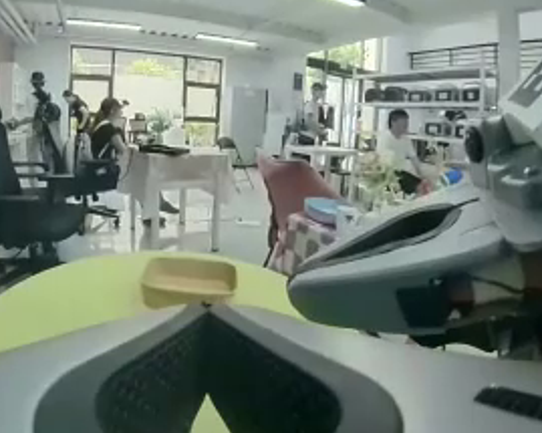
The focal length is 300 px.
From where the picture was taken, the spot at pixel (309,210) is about 1.30 metres away.
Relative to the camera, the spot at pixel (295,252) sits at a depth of 1.29 metres.
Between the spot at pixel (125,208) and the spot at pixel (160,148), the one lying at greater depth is the spot at pixel (125,208).
